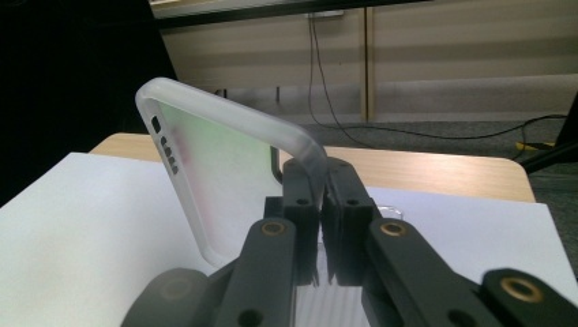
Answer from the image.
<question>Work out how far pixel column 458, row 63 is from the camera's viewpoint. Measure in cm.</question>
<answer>About 131.1 cm</answer>
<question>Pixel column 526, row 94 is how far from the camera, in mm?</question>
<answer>About 1591 mm</answer>
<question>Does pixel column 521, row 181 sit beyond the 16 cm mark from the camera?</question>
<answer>Yes</answer>
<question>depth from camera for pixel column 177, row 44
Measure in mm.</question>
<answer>About 1580 mm</answer>
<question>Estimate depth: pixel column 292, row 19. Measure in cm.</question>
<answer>About 135.0 cm</answer>
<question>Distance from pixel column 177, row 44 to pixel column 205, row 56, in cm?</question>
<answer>About 15.9 cm</answer>
